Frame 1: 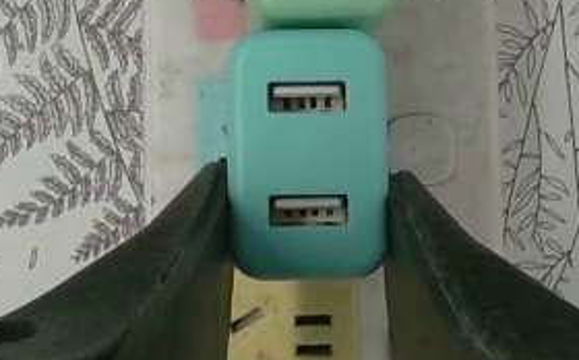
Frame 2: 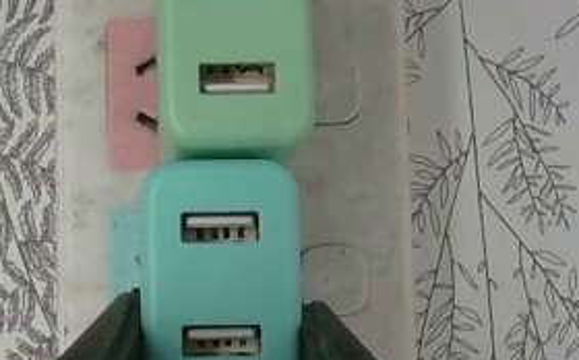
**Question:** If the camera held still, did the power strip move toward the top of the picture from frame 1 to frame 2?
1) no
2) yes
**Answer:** 1)

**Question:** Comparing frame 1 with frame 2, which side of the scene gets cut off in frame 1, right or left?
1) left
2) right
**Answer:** 2)

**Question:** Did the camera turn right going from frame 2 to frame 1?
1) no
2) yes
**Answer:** 1)

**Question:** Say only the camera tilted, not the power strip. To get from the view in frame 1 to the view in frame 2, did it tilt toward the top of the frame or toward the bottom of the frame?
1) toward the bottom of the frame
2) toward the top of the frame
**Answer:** 2)

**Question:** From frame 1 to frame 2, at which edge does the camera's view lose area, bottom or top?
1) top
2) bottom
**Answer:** 2)

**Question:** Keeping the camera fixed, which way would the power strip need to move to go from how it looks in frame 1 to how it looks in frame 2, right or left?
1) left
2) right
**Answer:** 1)

